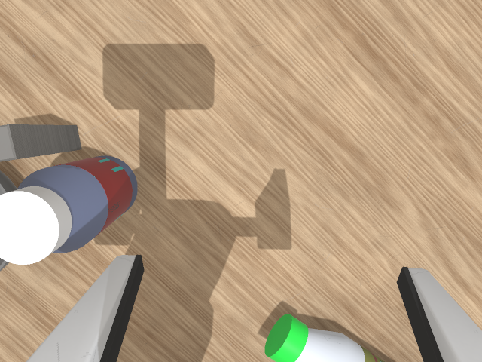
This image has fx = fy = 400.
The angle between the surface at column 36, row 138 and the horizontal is 90 deg.
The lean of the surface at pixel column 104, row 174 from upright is 0 deg.
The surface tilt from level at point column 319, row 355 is 38 deg.
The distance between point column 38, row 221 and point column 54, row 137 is 3 inches.
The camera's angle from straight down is 8 deg.
